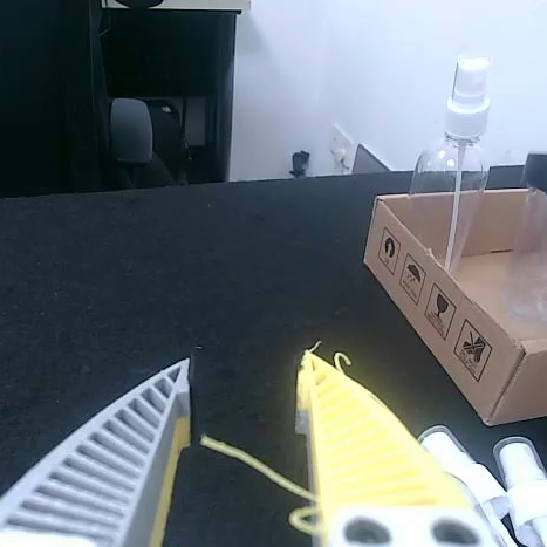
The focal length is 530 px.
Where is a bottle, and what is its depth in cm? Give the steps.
Location: (450, 176)
Edge pixels: (427, 151), (488, 172)
Size in the image = sqrt((488 - 427)**2 + (172 - 151)**2) = 65 px
True size ~ 3.6 cm
Depth = focal length * true size / size in the image = 530 * 3.6 / 65 = 29.4 cm
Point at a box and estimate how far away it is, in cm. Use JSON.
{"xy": [515, 369], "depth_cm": 23.3}
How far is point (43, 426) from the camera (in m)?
0.25
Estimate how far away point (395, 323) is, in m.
0.31
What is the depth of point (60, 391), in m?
0.26
